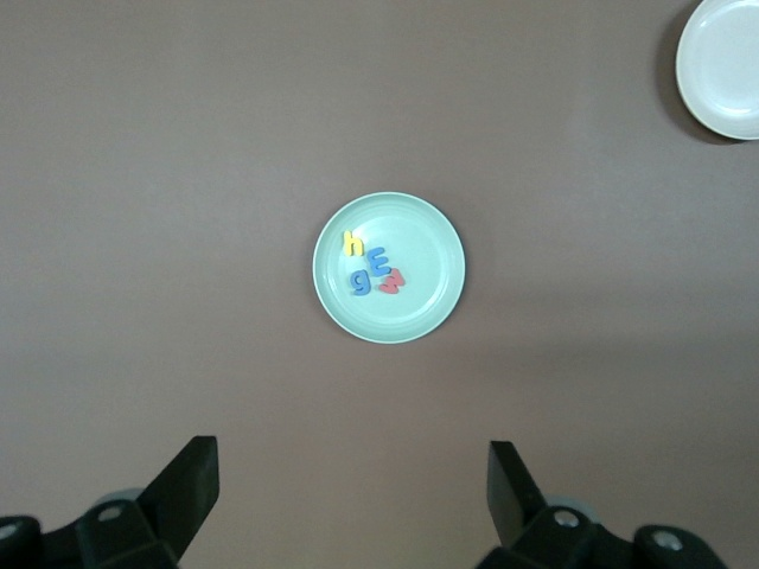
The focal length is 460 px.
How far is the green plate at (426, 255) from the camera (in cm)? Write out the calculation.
Physical size: about 20.2 cm
Edge pixels: (312, 267), (465, 267)
Apparent size = 465 - 312 = 153 px
Depth = focal length * physical size / apparent size = 460 * 20.2 / 153 = 60.7 cm
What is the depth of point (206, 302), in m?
0.640
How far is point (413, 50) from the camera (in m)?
0.599
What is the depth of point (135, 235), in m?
0.632
